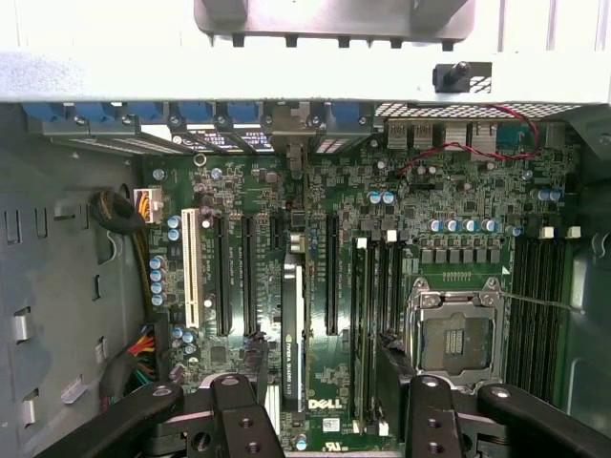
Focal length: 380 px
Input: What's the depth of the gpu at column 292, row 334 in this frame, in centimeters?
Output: That's 21.4 cm.
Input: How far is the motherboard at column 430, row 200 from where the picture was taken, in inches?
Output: I'd say 10.9 in.
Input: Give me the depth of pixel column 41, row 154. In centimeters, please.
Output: Approximately 17.2 cm.
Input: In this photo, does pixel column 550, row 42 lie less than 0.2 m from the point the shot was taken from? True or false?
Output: false
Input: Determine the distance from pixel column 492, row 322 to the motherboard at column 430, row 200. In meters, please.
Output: roughly 0.107 m
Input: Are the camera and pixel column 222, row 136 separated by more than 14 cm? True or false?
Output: true
